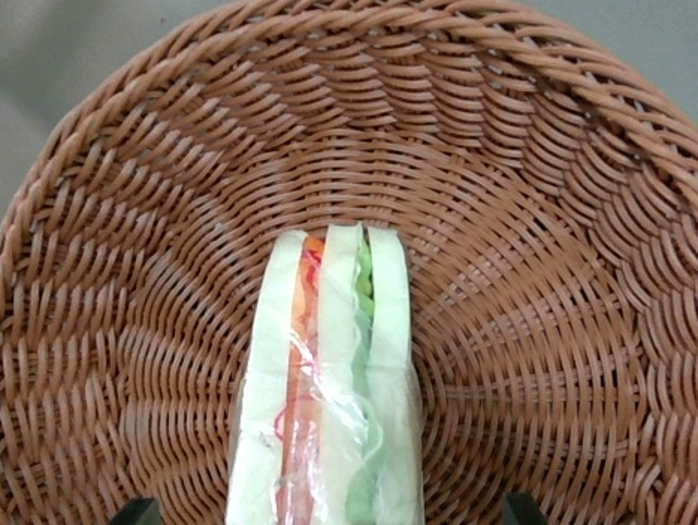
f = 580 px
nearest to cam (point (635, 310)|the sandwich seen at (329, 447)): The sandwich seen at (329, 447).
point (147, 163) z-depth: 9.4 in.
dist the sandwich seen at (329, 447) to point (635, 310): 5.0 in.
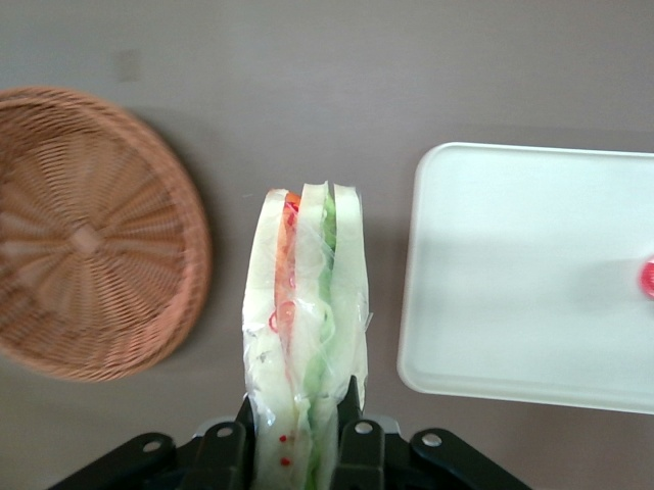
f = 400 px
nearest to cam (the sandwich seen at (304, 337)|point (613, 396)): The sandwich seen at (304, 337).
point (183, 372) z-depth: 18.3 in.
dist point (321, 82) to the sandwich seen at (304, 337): 12.6 in.
